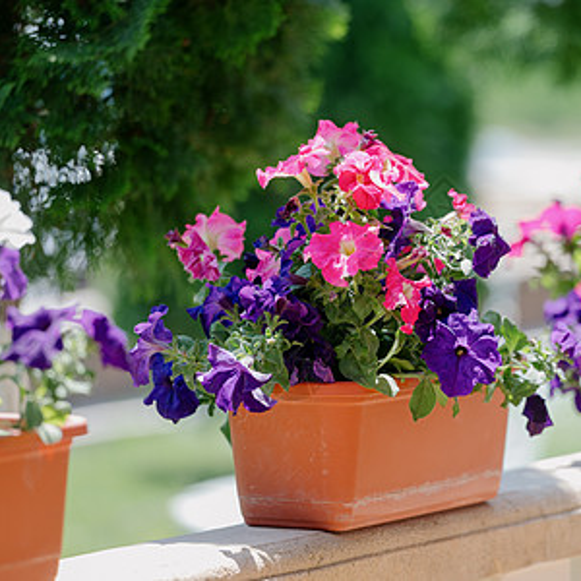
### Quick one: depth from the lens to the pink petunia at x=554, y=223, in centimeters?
183.9 centimeters.

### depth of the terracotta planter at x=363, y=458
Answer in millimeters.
1451 millimeters.

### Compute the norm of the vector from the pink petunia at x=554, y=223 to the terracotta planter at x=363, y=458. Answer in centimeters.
49.0 centimeters.

